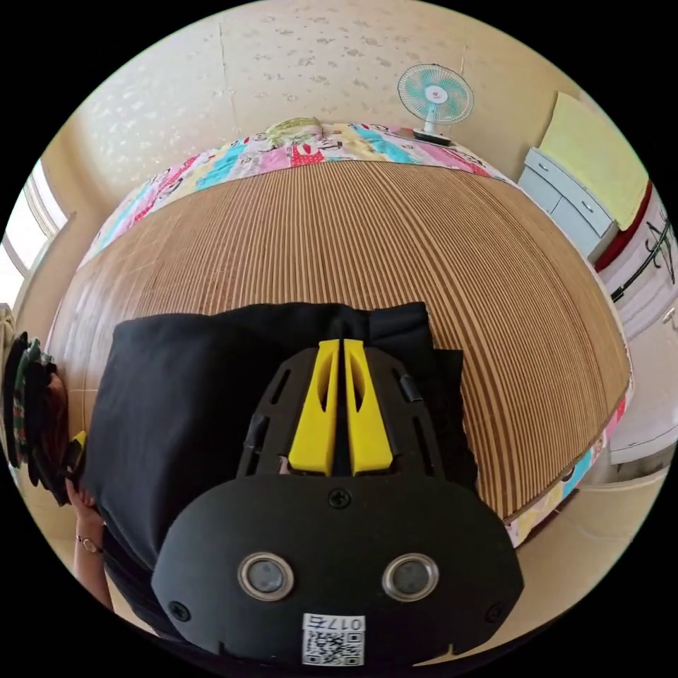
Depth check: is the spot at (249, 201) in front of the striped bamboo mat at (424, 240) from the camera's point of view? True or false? false
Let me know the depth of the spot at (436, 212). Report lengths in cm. 33.1 centimetres
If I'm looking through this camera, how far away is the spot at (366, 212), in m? 0.322 metres
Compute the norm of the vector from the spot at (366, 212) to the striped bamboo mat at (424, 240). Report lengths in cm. 12.1 centimetres
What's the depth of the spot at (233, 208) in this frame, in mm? 349 millimetres
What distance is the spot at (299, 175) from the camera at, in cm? 40.8 centimetres
